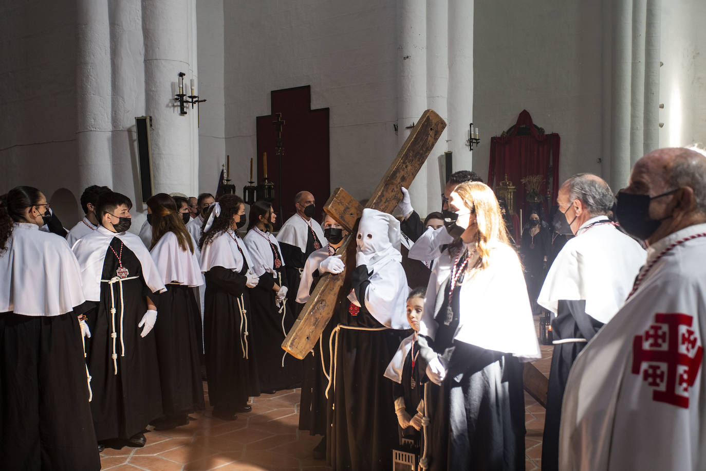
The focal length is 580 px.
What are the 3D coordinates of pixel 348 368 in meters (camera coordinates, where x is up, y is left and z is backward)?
(-0.88, 0.03, -3.80)

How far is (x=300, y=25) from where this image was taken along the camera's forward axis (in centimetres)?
1127

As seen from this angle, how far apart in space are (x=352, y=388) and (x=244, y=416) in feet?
6.40

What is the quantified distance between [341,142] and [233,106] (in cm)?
295

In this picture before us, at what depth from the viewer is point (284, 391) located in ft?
20.2

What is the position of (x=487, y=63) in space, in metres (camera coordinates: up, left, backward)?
(4.43, -3.46, -14.86)

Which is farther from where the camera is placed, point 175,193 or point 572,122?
point 572,122

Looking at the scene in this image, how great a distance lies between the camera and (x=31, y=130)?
10586mm

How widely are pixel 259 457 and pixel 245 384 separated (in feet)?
3.75

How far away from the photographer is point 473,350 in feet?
9.11

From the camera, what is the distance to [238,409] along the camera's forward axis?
539 centimetres

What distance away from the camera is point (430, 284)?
10.0ft

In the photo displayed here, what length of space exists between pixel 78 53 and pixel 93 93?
607mm

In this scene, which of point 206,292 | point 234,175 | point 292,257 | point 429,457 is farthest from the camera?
point 234,175

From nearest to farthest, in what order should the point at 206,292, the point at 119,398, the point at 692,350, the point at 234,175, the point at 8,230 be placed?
1. the point at 692,350
2. the point at 8,230
3. the point at 119,398
4. the point at 206,292
5. the point at 234,175

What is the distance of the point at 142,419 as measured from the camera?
15.5 ft

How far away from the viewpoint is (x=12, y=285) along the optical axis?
12.1ft

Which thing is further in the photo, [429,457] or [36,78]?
[36,78]

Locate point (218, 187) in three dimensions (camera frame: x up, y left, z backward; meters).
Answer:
(0.88, 2.46, -10.57)

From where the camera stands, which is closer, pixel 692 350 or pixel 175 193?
pixel 692 350

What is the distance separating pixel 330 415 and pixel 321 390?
0.31 m

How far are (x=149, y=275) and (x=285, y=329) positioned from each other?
6.19ft

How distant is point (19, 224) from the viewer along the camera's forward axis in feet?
12.5
